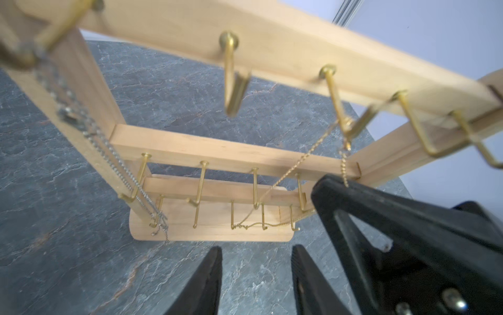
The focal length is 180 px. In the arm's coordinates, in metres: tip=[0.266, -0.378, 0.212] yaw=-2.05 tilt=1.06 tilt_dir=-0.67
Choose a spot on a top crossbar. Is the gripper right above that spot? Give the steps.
Top crossbar: pixel (271, 49)
Where the gripper would land: (210, 267)
Gap right in the image ≈ -0.016 m (as if seen from straight overhead; perspective puts the point's pixel right of the landing spot)
Gap up in the image ≈ 0.059 m
Image right, in the arm's axes = (cos(yaw), sin(yaw)) = (cos(-2.05), sin(-2.05)) = (-0.461, -0.887)
Image up, in the arm's axes = (-sin(yaw), cos(yaw)) = (0.887, -0.461)
Move = gap right · image right + gap up · image up = -0.016 · (-0.461, -0.887) + 0.059 · (0.887, -0.461) = (0.060, -0.013) m
Target = tip + move = (0.266, -0.378) + (0.060, -0.013) = (0.326, -0.391) m
Distance to move = √(0.060² + (-0.013)²) = 0.061 m
Lined up (within 0.02 m)? 0.061 ≥ 0.02, so no
